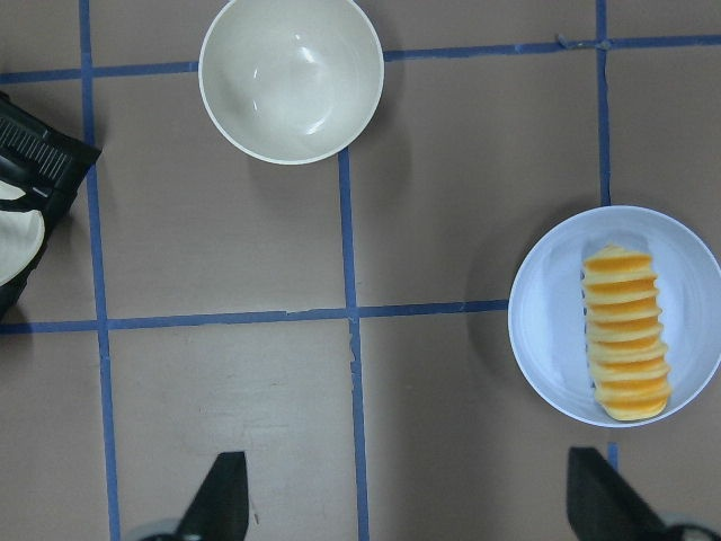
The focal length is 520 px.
Are the camera and point (373,407) separated by more than 930 mm? Reply YES or NO. NO
Could you estimate how far point (163,103) is from the camera? (in mm) Roughly is fine. Digits only. 490
From this vantage point, how far off is point (474,216)? (in mm) Roughly is fine. Digits only. 490
So how far is point (163,103) from point (149,391)? (in mm) Roughly is fine. Digits only. 273
